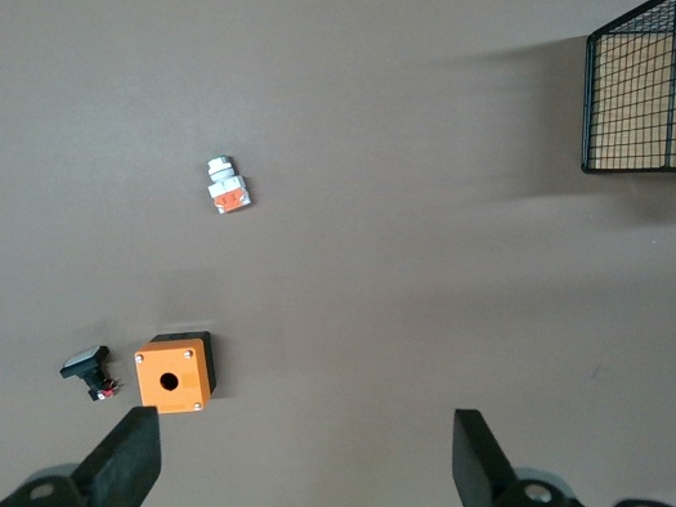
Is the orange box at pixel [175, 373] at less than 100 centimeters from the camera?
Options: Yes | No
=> Yes
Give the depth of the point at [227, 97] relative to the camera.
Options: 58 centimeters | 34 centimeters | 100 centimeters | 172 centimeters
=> 58 centimeters
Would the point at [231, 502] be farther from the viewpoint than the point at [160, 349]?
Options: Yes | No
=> Yes
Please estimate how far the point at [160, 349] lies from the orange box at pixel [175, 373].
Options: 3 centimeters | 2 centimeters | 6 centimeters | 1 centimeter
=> 3 centimeters
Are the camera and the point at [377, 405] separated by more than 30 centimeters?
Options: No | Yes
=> Yes
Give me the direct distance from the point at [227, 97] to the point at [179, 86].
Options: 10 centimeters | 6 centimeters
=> 6 centimeters
